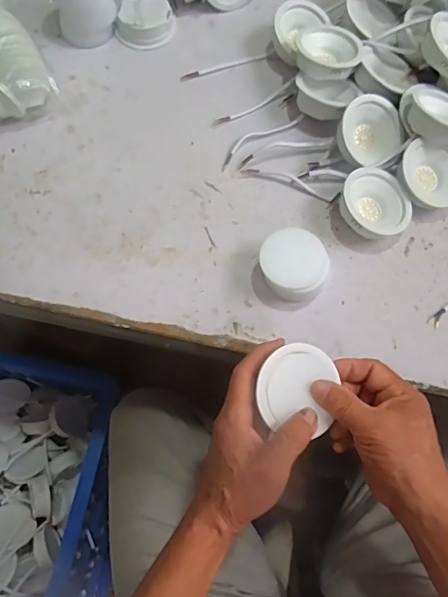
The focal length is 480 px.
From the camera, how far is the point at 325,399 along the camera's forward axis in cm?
35.4

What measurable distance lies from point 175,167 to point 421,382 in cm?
32.3

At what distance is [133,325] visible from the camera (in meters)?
0.452

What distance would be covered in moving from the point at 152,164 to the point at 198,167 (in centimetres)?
4.9

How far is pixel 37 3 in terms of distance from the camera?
597mm

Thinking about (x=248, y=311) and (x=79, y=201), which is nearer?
(x=248, y=311)

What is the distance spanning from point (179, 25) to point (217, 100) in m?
0.119

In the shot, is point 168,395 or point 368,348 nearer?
point 368,348

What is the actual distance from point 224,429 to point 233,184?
0.886ft

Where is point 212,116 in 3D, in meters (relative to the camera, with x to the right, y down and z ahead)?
(-0.012, -0.195, 0.541)

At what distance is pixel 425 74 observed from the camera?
1.772 ft

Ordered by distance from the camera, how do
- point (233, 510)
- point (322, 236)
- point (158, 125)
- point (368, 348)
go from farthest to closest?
point (158, 125)
point (322, 236)
point (368, 348)
point (233, 510)

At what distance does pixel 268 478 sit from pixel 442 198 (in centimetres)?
32.0

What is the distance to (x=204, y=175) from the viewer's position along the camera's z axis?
1.678ft

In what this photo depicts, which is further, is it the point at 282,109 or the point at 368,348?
the point at 282,109

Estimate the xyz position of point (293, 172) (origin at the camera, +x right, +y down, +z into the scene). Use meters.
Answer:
(0.072, -0.128, 0.505)

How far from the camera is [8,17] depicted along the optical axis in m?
0.530

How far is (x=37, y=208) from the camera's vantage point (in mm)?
499

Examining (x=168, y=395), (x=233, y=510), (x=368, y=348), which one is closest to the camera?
(x=233, y=510)

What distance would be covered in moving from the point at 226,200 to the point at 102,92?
0.651 ft

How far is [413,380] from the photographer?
1.392 ft

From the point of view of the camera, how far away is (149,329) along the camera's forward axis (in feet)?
1.479

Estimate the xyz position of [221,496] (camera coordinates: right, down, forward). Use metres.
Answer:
(-0.002, 0.137, 0.323)
